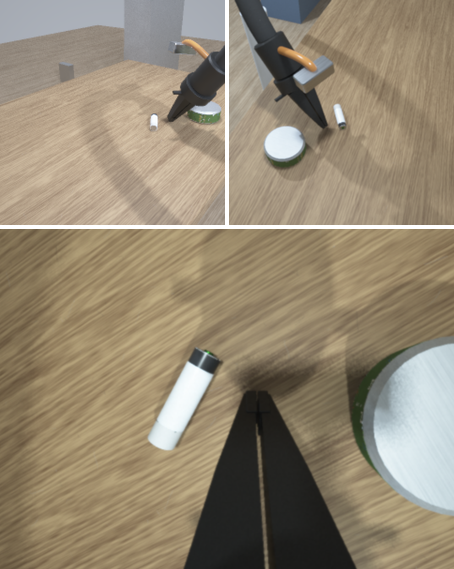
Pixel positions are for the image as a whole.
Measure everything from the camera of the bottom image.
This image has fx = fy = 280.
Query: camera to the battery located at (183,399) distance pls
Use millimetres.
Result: 170 millimetres
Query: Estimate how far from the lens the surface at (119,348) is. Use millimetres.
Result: 199 millimetres
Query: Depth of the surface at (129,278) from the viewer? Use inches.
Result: 7.7 inches
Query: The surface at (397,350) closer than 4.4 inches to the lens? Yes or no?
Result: no
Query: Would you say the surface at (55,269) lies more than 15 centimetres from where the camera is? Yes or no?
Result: yes
